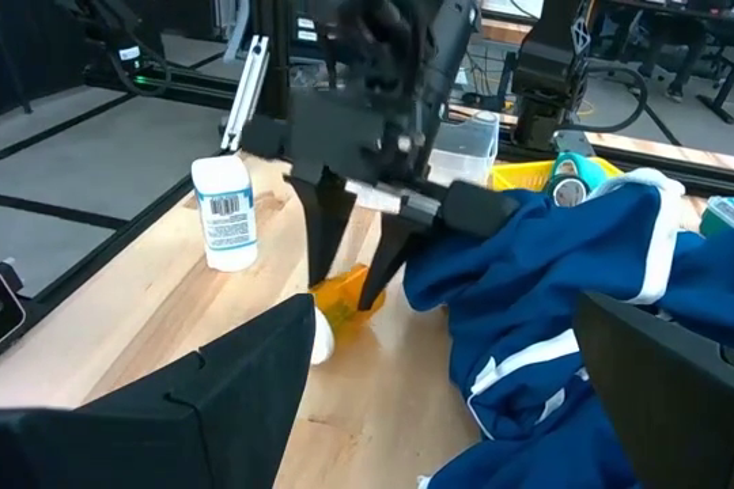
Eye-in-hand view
Suppose the garment seen at (608, 246) gets nudged to the left in the picture; would it end up more centred?
yes
Turning the picture 90 degrees clockwise into portrait, which half would hold the small white labelled bottle seen at (220, 175), the bottom or top?
top
